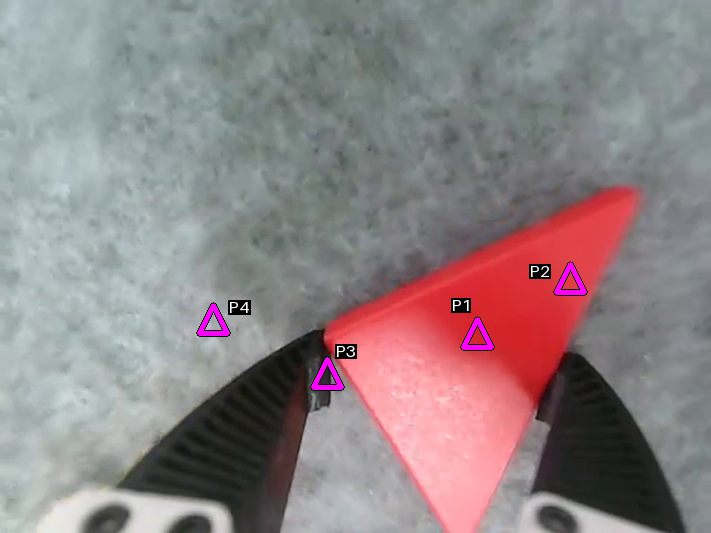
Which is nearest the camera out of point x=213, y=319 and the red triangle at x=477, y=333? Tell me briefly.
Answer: The red triangle at x=477, y=333 is closest.
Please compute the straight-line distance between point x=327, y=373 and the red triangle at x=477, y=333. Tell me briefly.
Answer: approx 0.035 meters
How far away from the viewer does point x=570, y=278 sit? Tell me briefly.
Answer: 0.107 meters, roughly.
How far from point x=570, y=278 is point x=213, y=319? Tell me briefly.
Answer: Approximately 0.086 meters.
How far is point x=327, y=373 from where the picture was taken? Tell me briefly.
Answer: The depth is 0.116 meters.
